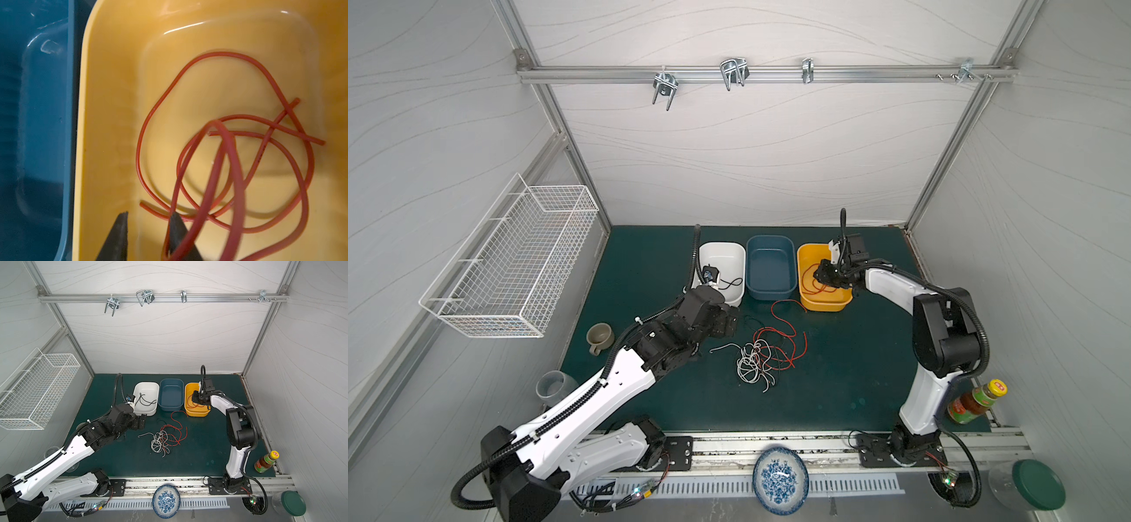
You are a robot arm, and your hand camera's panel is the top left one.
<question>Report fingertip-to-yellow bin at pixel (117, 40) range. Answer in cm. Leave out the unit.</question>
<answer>12.2</answer>
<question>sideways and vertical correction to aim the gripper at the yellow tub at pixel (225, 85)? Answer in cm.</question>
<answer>right by 6.4 and up by 4.0</answer>
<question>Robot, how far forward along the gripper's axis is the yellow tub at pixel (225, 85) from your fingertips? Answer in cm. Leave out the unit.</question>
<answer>8.1</answer>
